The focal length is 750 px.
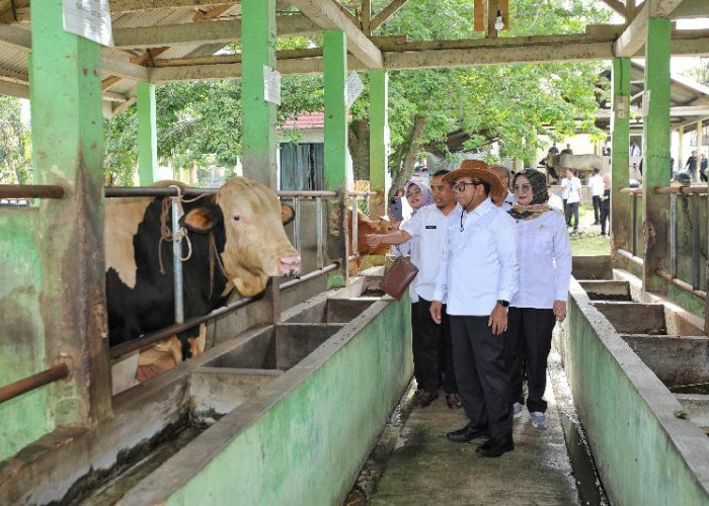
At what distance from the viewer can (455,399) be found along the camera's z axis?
6273 millimetres

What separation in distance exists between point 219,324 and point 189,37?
546cm

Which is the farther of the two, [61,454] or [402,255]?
[402,255]

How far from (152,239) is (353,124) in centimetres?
1290

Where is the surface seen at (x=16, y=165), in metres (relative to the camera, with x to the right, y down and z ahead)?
(-12.12, -3.14, 26.89)

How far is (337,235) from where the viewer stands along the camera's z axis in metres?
8.34

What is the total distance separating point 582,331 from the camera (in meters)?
5.87

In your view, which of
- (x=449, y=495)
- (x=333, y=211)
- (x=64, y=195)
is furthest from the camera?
(x=333, y=211)

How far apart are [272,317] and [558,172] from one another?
2223 centimetres

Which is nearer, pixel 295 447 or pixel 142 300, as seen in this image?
pixel 295 447

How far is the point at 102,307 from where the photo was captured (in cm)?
320

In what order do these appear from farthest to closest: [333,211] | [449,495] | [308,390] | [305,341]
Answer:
[333,211], [305,341], [449,495], [308,390]

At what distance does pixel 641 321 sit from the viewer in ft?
23.1

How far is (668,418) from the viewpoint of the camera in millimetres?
3154

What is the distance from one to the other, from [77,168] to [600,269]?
8.35 m

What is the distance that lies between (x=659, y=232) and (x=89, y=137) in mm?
6275

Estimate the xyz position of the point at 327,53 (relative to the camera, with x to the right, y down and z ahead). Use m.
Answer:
(-0.30, -2.23, 8.37)

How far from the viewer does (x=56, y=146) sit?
10.1ft

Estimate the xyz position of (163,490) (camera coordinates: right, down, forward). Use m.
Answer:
(-0.60, 0.75, 2.36)

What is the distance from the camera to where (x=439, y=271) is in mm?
5363

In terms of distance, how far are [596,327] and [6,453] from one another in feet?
12.3

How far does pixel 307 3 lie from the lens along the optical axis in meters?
7.16

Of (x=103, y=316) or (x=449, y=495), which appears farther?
(x=449, y=495)
